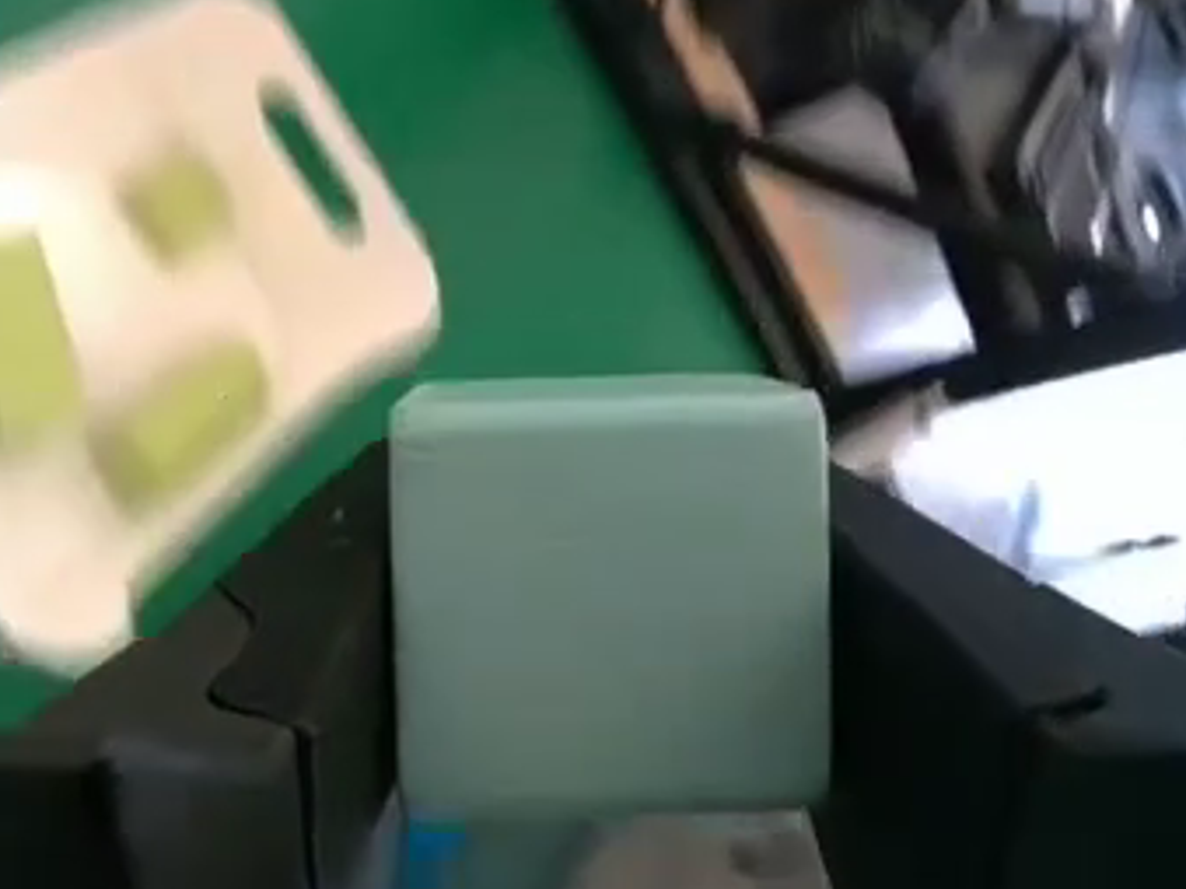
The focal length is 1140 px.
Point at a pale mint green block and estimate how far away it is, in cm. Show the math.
Location: (610, 498)
Edge pixels: (606, 379), (619, 809)
Size in pixels = √((619 - 606)² + (809 - 379)²) = 430 px
Actual size ≈ 3.0 cm
Depth = focal length × actual size / size in pixels = 1140 × 3.0 / 430 = 8.0 cm
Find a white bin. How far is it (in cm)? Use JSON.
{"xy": [173, 54], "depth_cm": 35.8}
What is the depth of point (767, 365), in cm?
72.3
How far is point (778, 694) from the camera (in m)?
0.078
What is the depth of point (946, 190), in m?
0.948
